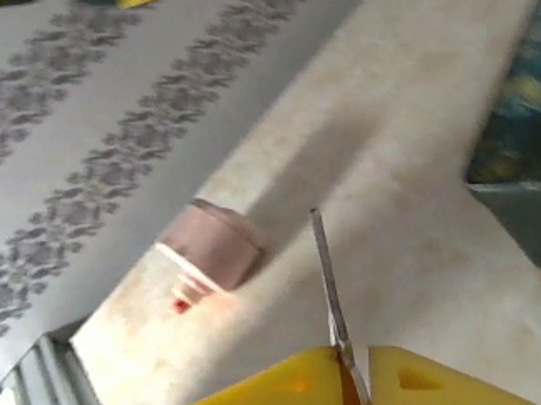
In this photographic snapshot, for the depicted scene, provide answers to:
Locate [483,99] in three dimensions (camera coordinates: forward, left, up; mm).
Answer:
(523, -176, 85)

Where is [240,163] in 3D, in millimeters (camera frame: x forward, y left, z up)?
(746, 33, 45)

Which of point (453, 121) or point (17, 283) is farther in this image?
point (17, 283)

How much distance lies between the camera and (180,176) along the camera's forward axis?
0.826 meters

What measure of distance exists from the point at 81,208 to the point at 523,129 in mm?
567

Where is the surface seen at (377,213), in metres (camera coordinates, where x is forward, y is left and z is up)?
(0.527, -0.087, -0.008)

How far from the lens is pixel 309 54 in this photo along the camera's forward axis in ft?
2.833

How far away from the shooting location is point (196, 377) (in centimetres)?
55.5

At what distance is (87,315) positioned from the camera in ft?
2.683

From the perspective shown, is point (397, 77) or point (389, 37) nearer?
point (397, 77)

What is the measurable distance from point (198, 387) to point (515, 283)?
27.1cm

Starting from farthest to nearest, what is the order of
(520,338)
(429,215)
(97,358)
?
(97,358) → (429,215) → (520,338)

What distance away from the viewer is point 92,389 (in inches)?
26.35

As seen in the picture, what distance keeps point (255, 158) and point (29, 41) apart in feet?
0.892

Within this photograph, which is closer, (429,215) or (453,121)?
(429,215)

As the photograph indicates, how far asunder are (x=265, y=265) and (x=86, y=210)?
291 mm

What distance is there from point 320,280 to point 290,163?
0.179m

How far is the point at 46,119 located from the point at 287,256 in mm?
340

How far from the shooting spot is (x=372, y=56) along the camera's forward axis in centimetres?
69.8

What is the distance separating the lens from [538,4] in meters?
0.403

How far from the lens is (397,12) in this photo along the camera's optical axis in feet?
2.367

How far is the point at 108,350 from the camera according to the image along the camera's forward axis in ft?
2.232

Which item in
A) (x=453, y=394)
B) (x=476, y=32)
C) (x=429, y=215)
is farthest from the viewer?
(x=476, y=32)
